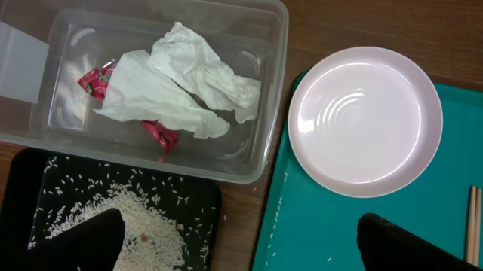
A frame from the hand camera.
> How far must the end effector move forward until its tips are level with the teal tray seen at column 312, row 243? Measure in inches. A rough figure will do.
Around 6in to go.
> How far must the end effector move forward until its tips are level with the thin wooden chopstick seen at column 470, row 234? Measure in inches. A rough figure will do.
Around 6in to go.
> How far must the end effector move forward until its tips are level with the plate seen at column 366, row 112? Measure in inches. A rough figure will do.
Around 9in to go.
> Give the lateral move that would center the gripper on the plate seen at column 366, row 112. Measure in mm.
Probably 164mm right.
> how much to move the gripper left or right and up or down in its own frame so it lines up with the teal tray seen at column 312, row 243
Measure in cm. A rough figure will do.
It's 9cm right and 20cm down.
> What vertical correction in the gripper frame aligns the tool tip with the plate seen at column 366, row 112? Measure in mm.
Go 41mm down.
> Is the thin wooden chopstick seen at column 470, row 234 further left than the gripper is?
No
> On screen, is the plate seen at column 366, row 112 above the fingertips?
Yes.
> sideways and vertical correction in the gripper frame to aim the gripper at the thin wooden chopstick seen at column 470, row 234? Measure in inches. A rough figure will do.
You'd move 11in right and 7in down.
